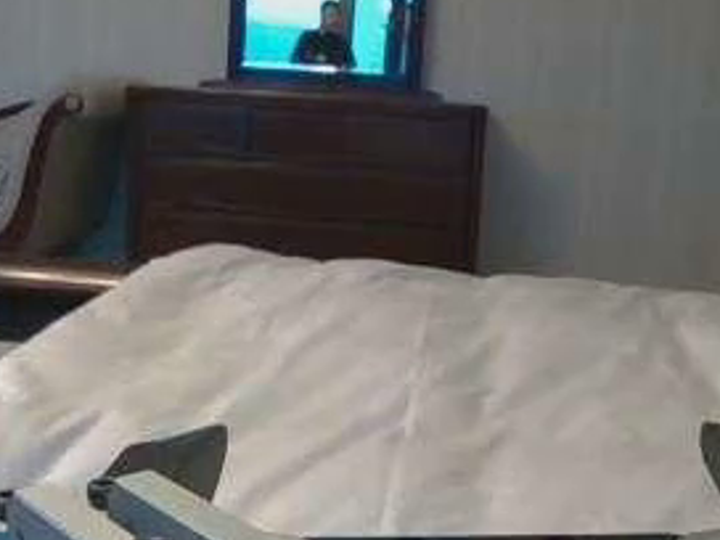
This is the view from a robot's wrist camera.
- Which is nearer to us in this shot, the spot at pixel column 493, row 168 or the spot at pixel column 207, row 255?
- the spot at pixel column 207, row 255
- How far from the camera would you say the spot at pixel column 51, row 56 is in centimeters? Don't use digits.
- three hundred seventy-two centimetres
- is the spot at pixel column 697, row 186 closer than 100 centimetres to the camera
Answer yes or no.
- no
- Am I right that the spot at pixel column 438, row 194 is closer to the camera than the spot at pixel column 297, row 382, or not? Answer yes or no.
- no
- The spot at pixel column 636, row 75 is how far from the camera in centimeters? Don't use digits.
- three hundred fifty-seven centimetres
